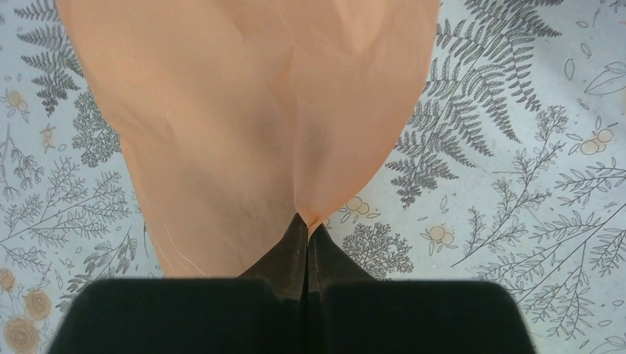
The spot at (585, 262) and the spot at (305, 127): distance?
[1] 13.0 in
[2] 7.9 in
2
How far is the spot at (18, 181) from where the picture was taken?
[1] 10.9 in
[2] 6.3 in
1
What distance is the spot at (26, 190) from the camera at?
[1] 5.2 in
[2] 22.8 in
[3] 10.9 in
3
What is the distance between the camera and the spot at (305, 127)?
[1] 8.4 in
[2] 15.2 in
1
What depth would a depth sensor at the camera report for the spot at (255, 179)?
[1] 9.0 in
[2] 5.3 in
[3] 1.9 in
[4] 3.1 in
1
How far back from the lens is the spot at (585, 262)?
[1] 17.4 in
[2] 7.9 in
2
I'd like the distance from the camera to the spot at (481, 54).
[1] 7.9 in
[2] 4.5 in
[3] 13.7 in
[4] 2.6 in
1
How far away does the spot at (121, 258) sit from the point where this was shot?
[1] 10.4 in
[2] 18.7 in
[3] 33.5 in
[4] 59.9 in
1
